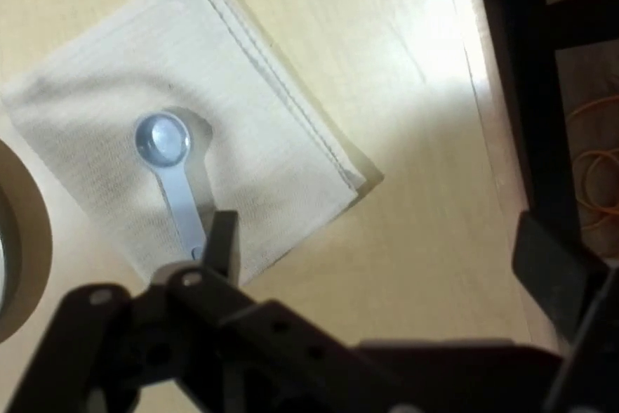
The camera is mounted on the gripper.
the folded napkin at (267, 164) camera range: 15.1 inches
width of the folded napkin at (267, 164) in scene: 7.5 inches
